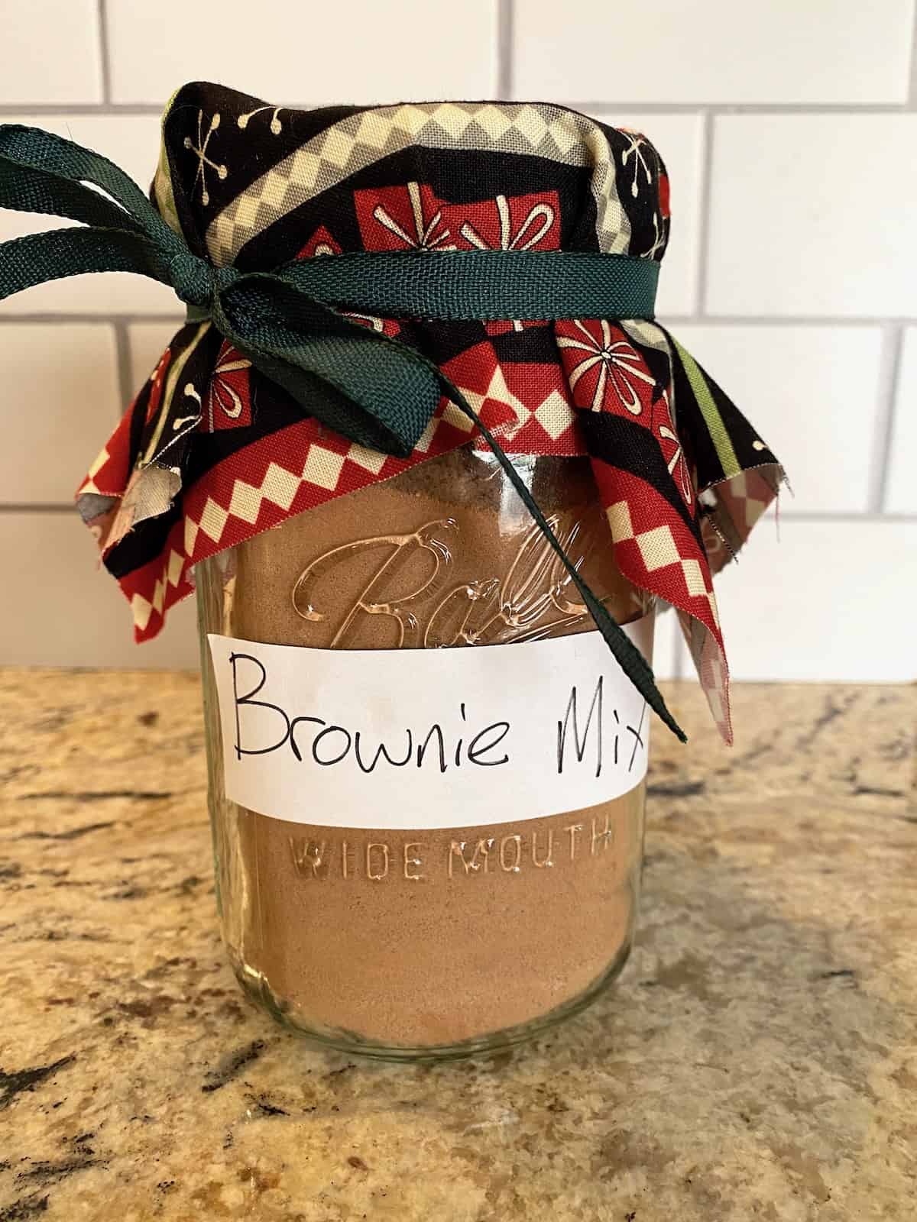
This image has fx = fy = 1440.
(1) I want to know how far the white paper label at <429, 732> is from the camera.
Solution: That's 12.4 inches.
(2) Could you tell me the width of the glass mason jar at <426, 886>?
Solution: Somewhere near 3.8 inches.
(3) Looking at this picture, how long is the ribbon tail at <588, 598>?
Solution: 3.5 inches or so.
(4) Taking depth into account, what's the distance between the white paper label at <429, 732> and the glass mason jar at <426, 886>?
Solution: Approximately 1.4 inches.
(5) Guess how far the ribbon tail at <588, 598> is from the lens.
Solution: That's 11.6 inches.
